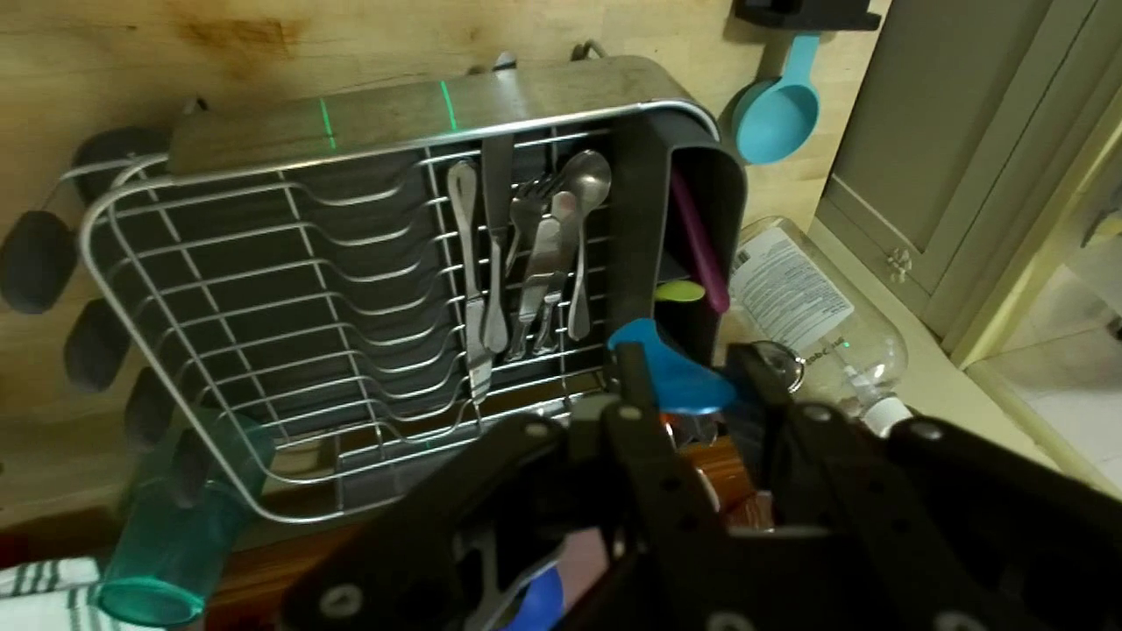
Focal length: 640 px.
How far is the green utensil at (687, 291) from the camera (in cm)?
41.8
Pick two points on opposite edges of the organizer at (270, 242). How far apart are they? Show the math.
Physical span ≈ 35.8 cm
Opposite edges: (128, 334), (731, 252)
Span in pixels = √((731 − 128)² + (334 − 252)²) = 609 px
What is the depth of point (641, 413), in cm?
12.7
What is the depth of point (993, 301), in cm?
88.5
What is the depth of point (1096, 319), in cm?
98.0
